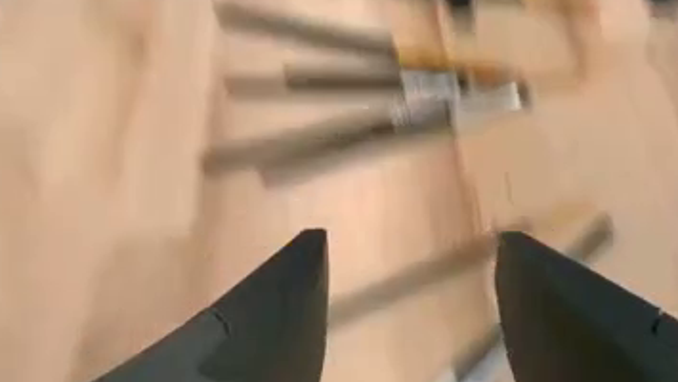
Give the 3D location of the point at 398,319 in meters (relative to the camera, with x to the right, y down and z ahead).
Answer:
(0.026, 0.057, 0.274)

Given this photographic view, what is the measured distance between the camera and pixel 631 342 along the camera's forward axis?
0.214 feet

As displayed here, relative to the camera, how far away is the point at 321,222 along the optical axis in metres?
0.308

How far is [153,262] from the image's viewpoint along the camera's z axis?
309 millimetres

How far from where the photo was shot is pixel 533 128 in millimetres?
321

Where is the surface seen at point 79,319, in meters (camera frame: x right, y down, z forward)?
(-0.122, 0.061, 0.296)

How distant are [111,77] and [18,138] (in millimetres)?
65

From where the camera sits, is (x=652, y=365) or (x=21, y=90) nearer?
(x=652, y=365)

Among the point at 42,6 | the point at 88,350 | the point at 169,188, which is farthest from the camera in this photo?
the point at 42,6

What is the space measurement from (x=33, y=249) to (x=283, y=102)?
6.01 inches

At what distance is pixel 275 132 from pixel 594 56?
0.185 metres

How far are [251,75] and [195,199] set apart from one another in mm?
89

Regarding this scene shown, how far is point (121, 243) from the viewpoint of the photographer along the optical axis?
0.318 meters

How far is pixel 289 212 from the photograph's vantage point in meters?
0.313

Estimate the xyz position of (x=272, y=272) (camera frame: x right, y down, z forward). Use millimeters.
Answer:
(-9, 11, 88)

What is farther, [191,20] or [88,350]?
[191,20]

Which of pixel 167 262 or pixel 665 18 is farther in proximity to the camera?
pixel 665 18

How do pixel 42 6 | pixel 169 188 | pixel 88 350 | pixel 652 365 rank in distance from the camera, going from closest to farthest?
pixel 652 365
pixel 88 350
pixel 169 188
pixel 42 6

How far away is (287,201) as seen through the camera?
0.317 metres

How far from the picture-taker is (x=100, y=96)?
38.1 centimetres

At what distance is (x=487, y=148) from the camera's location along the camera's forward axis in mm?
319

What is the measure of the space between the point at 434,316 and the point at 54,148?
0.239m

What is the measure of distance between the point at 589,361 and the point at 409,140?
10.33 inches
